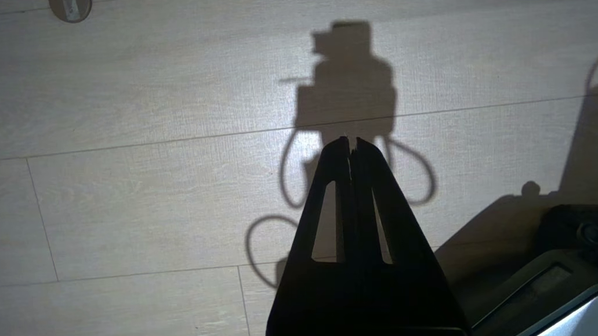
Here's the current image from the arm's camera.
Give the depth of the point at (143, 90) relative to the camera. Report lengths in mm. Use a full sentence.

From the lens, the point at (143, 90) is about 537 millimetres away.

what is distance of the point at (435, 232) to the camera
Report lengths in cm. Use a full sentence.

From the viewpoint of this photo, the point at (435, 232) is 54.2 centimetres away.

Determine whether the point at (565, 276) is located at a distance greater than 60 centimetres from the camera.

no

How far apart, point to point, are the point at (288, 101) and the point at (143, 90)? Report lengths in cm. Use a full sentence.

The segment joining the point at (288, 101) and the point at (143, 90) has a length of 20.1 centimetres.

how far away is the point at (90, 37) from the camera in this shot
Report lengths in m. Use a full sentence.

The point at (90, 37) has a depth from the camera of 0.528 metres.

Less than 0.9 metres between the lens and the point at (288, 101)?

yes

